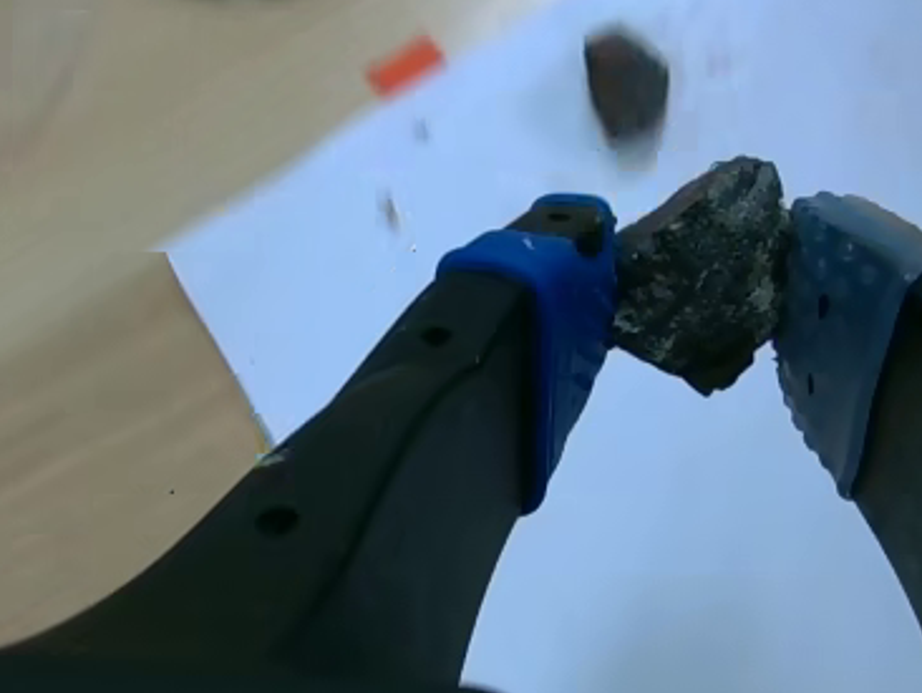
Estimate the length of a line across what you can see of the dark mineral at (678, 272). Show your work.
Physical size ≈ 2.3 cm
Endpoints: (618, 269), (779, 278)
Size in pixels = √((779 − 618)² + (278 − 269)²) = 161 px
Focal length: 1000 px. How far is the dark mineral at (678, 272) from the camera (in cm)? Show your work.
Depth = focal length × physical size ÷ size in pixels = 1000 × 2.3 ÷ 161 = 14.3 cm
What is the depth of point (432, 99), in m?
0.248
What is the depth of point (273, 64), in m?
0.251
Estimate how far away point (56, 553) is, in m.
0.217
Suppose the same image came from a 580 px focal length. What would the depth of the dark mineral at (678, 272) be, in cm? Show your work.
Depth = focal length × physical size ÷ size in pixels = 580 × 2.3 ÷ 161 = 8.3 cm
